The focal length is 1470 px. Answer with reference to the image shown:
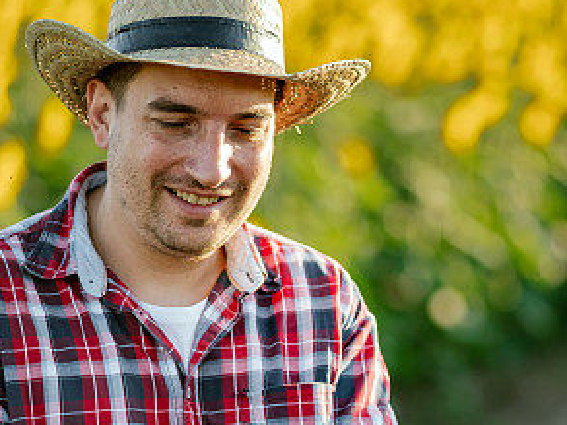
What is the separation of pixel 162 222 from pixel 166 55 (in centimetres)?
19

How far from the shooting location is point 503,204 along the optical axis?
6479 millimetres

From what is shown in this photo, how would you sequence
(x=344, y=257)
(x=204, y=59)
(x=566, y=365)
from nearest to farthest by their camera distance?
1. (x=204, y=59)
2. (x=344, y=257)
3. (x=566, y=365)

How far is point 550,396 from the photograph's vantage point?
6010 mm

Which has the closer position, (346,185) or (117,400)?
(117,400)

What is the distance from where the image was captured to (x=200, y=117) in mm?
1731

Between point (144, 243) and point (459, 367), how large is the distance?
4.10 m

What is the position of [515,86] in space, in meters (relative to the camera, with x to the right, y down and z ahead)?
(1.18, -0.64, 7.50)

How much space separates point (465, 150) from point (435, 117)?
41cm

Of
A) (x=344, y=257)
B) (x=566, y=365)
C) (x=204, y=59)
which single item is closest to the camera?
(x=204, y=59)

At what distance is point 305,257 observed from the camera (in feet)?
6.37

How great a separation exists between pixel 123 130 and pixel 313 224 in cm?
364

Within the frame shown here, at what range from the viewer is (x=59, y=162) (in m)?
5.29

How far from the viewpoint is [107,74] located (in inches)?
73.8

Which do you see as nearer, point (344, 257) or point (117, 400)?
point (117, 400)

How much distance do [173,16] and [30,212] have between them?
3285 mm

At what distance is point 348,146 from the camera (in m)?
6.07

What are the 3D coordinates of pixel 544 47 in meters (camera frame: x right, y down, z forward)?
(1.31, -0.82, 7.36)

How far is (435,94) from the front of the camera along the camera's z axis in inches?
279

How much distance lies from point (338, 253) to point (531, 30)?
3713 millimetres

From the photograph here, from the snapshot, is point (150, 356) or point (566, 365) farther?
point (566, 365)

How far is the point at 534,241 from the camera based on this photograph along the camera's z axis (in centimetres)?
637

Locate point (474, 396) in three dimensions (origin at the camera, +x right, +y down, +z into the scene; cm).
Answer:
(74, 72, 566)
